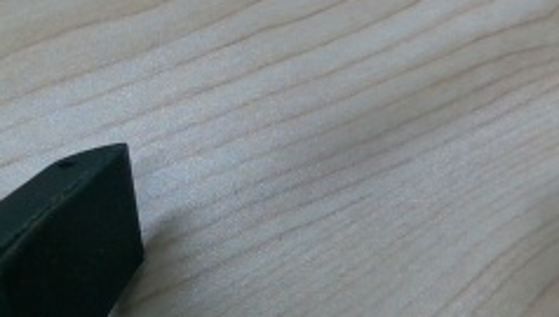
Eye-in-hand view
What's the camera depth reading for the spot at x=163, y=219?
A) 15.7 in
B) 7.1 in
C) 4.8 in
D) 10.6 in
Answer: C)
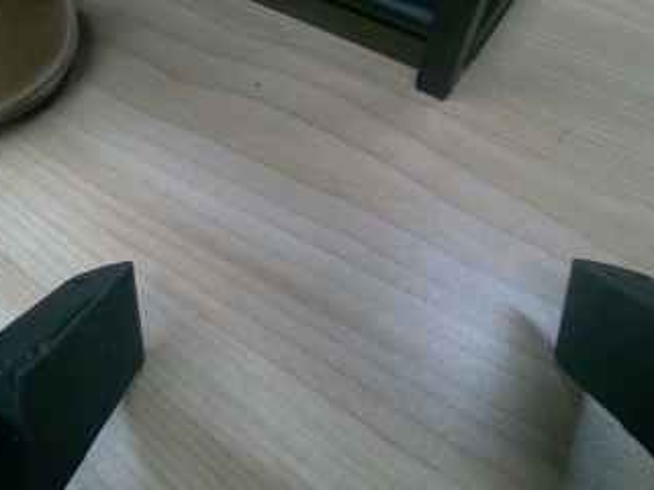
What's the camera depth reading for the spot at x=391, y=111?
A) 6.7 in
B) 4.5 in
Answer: A)
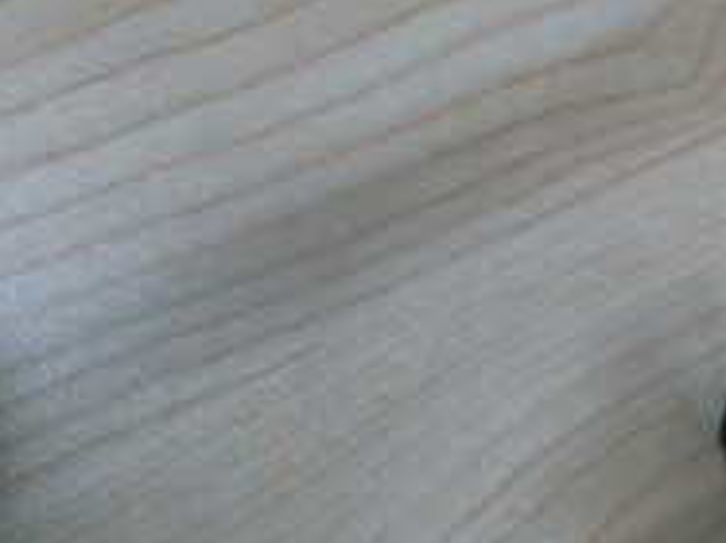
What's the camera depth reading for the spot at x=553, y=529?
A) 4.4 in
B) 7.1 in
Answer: A)
